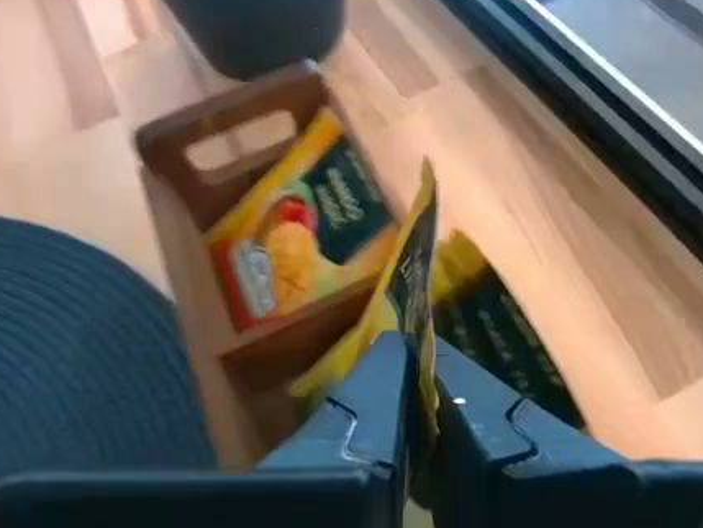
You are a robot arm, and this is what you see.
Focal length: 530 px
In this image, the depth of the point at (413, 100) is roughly 26.2 cm.
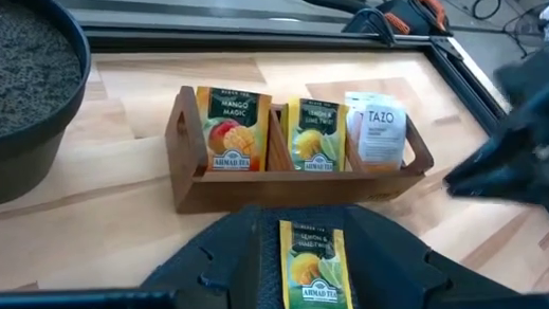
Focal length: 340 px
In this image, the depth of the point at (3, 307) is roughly 3.5 cm.
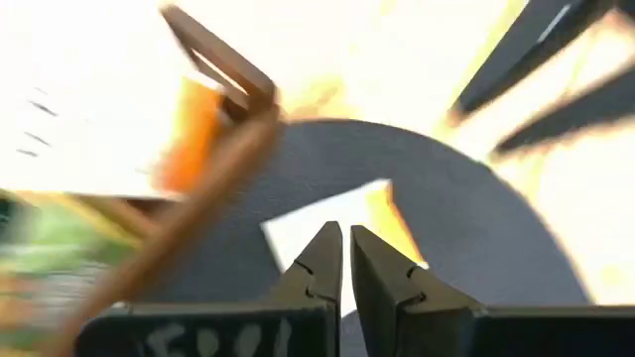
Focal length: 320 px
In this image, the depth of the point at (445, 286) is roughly 6.6 cm.
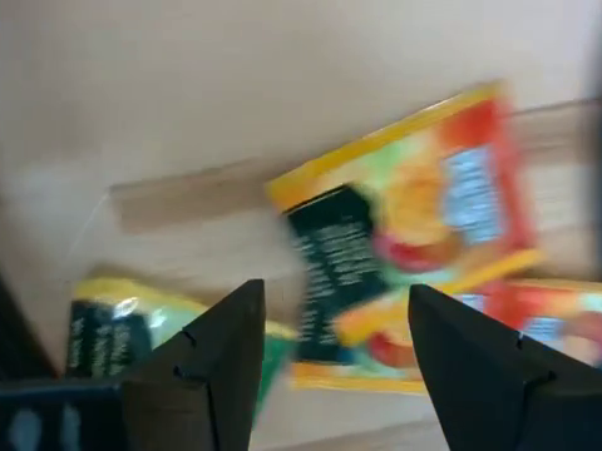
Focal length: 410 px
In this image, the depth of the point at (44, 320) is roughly 14.4 cm.
